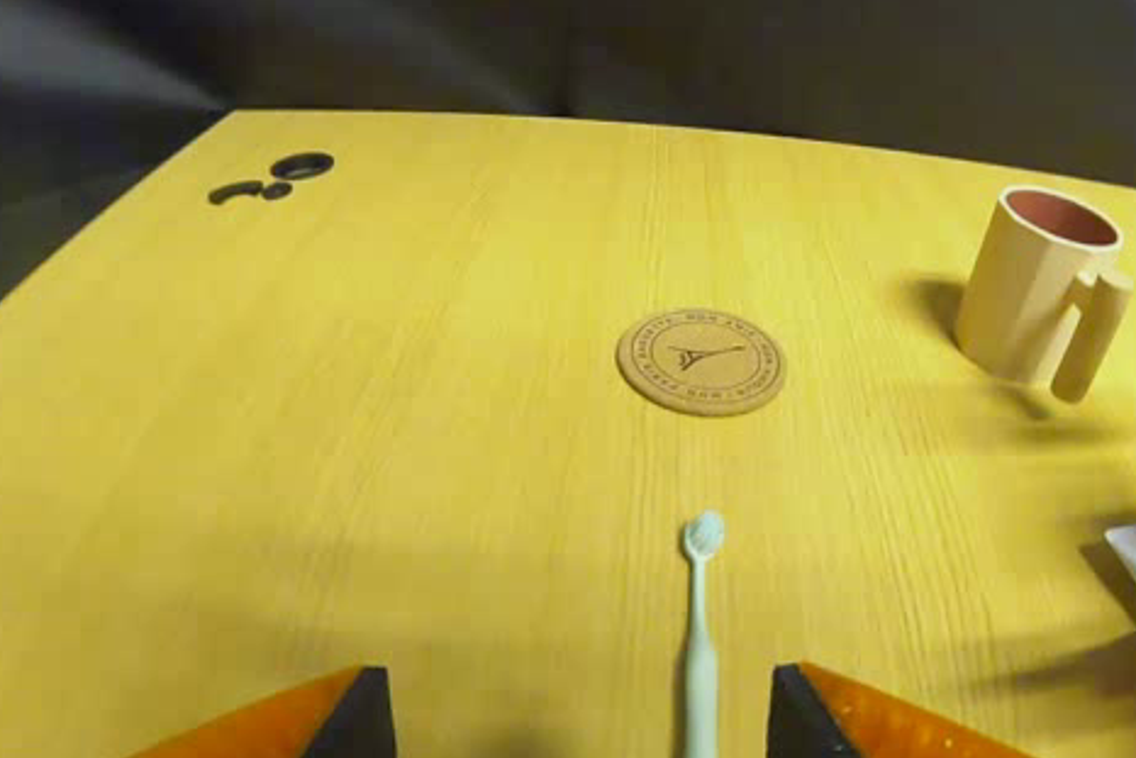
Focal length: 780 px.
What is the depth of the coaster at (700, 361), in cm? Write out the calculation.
Actual span ≈ 8.9 cm
Opposite edges: (617, 363), (783, 363)
Span in the image = 783 − 617 = 166 px
Distance = focal length × actual span / span in the image = 780 × 8.9 / 166 = 41.8 cm
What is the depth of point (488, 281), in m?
0.463
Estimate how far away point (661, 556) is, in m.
0.297
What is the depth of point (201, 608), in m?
0.259
